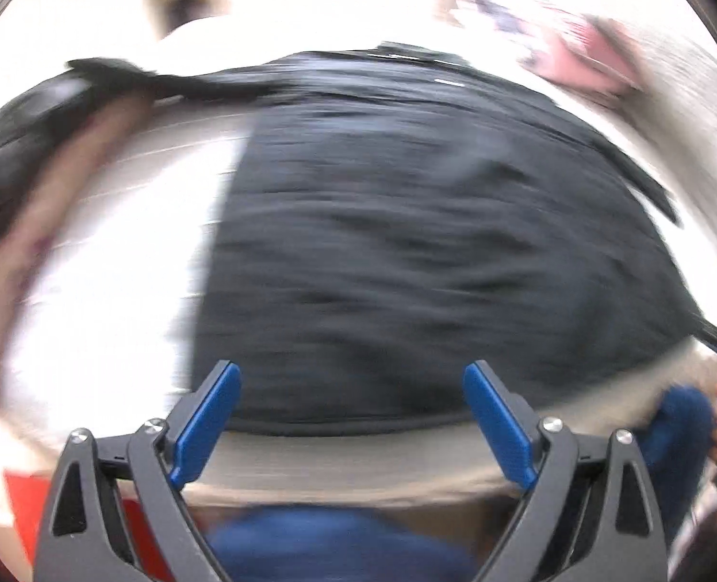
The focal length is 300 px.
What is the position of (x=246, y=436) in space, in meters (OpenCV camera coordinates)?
(-0.064, 0.084, 0.147)

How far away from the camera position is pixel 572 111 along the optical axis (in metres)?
0.54

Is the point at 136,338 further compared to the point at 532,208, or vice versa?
the point at 532,208

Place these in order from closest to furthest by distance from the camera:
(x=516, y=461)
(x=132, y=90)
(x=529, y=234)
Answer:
(x=516, y=461), (x=529, y=234), (x=132, y=90)

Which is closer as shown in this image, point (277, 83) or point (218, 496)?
point (218, 496)

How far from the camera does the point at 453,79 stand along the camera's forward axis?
1.408ft

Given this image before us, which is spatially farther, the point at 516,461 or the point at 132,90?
the point at 132,90

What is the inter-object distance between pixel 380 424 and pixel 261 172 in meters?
0.22

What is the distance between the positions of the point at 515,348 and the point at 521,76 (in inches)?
36.24

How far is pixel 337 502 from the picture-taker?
0.435 ft

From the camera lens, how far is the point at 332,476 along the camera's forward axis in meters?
0.14

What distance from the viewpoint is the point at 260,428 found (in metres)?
0.14

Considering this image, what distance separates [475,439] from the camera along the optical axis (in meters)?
0.15

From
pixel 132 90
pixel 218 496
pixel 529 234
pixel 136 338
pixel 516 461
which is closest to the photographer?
pixel 516 461

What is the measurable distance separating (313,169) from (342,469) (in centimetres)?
23.1

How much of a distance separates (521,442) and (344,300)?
5.23 inches

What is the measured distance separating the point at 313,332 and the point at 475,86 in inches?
21.27

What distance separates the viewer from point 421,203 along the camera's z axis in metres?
0.23

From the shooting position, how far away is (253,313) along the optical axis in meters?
0.17

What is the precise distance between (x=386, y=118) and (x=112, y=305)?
34.0 centimetres

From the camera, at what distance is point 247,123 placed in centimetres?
30.4

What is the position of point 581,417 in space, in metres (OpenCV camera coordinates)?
(0.169, 0.096, 0.162)

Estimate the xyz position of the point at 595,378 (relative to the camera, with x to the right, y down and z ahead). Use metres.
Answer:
(0.192, 0.071, 0.173)
